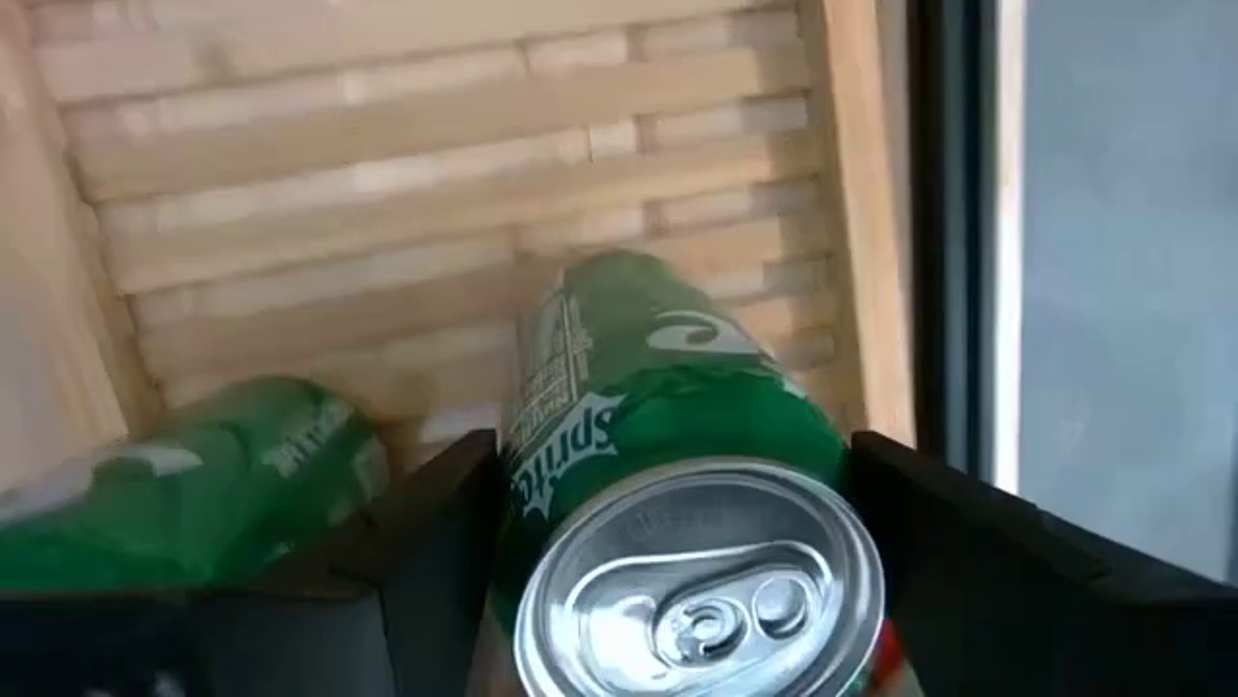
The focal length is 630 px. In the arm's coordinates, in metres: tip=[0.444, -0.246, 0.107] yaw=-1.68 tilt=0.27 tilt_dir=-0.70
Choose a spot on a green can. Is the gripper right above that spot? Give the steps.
Green can: at (666, 465)
Spot straight below the gripper: (691, 455)
Offset right in the picture ≈ -0.011 m
Offset up in the picture ≈ 0.008 m
Picture right, in the arm's axes = (cos(yaw), sin(yaw)) = (cos(-1.68), sin(-1.68)) = (-0.109, -0.994)
Picture up, in the arm's axes = (-sin(yaw), cos(yaw)) = (0.994, -0.109)
Move = offset right × picture right + offset up × picture up = -0.011 × (-0.109, -0.994) + 0.008 × (0.994, -0.109) = (0.009, 0.010) m
Target = tip + move = (0.444, -0.246) + (0.009, 0.010) = (0.453, -0.236) m
Distance to move = √(0.009² + 0.010²) = 0.013 m
Lined up (within 0.02 m)? 0.013 < 0.02, so yes
